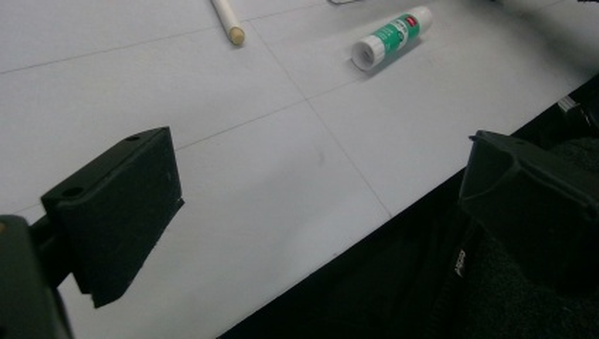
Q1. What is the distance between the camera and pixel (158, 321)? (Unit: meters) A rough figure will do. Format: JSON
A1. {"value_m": 0.15}

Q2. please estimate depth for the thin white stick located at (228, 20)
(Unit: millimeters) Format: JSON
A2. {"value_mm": 239}

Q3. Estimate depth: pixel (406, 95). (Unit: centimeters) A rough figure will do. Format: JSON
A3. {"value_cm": 27}

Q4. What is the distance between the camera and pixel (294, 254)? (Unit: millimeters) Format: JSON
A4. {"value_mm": 181}

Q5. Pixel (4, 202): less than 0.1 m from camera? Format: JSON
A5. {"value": false}

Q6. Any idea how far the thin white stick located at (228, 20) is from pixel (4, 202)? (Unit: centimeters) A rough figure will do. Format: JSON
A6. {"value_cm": 18}

